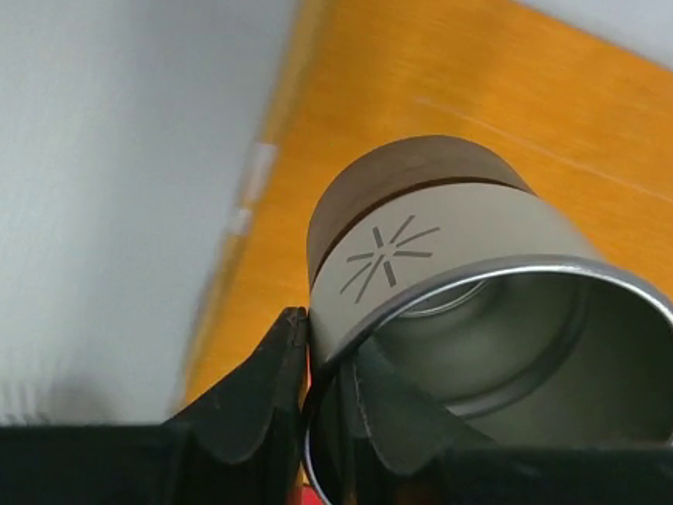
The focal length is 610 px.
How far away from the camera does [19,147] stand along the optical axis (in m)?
0.228

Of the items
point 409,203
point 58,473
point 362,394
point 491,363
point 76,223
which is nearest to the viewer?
point 58,473

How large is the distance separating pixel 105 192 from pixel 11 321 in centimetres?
7.2

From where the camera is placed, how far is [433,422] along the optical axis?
8.1 centimetres

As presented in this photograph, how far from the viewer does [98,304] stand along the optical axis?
0.255 metres

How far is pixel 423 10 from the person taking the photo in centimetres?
23.2

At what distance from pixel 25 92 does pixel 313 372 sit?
0.175 m

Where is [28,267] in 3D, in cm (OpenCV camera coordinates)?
(-12.8, 0.6, 24.5)

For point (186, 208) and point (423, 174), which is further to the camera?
point (186, 208)

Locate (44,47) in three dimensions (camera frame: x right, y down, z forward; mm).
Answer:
(-108, -76, 217)

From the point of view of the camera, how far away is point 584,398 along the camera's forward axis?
145 millimetres

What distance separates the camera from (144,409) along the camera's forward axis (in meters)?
0.277

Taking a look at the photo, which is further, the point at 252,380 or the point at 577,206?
the point at 577,206

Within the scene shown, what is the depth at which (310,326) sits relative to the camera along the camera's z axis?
0.130m

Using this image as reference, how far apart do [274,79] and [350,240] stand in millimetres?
120

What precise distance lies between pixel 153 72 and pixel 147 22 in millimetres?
18

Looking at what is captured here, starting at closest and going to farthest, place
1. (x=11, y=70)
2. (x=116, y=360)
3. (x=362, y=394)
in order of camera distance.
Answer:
1. (x=362, y=394)
2. (x=11, y=70)
3. (x=116, y=360)

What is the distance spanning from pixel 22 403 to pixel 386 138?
7.83 inches

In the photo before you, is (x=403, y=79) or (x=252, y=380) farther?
(x=403, y=79)

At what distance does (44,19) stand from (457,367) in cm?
18.8

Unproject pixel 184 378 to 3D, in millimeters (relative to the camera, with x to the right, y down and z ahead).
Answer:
(-69, 57, 273)

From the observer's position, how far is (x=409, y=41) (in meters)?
0.235

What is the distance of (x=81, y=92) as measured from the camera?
0.738 feet
